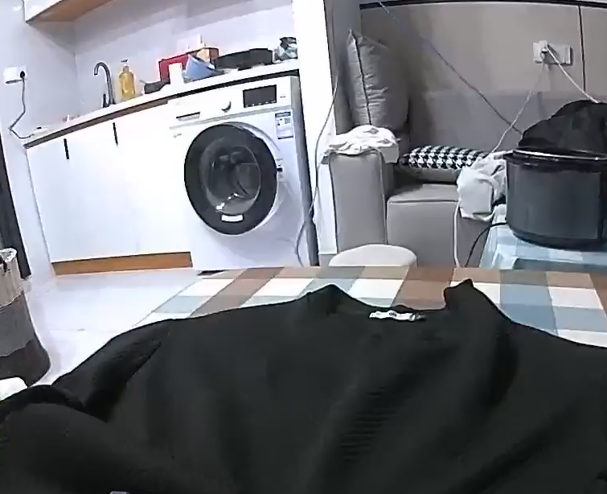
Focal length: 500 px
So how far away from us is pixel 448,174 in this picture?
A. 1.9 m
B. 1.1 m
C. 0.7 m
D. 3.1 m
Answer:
A
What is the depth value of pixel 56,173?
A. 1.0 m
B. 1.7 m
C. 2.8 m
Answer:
C
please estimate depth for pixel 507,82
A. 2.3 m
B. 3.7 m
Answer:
A
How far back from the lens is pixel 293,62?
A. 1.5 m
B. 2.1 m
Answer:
B
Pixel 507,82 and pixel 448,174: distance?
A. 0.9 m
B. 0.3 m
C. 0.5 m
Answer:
A
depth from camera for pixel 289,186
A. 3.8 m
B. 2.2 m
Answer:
B
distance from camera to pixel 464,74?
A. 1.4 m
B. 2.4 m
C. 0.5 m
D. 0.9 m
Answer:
B
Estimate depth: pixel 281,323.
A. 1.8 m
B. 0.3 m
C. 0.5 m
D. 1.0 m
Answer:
C
